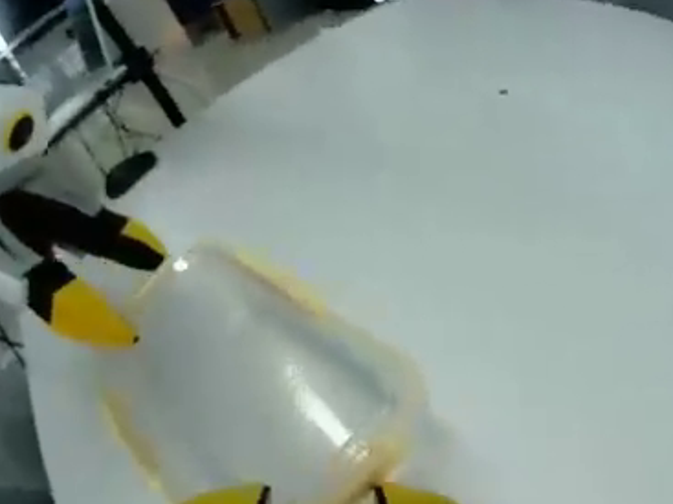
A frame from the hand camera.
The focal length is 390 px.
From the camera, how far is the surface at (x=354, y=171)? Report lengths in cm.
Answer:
The camera is 35.4 centimetres from the surface at (x=354, y=171).
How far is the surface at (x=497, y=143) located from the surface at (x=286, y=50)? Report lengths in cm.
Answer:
Roughly 356.5 centimetres.
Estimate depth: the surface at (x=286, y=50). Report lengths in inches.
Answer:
Estimated at 130.9 inches.
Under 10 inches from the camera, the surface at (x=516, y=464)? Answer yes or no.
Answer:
Yes.
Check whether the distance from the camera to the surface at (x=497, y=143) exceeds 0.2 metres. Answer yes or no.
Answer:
Yes.
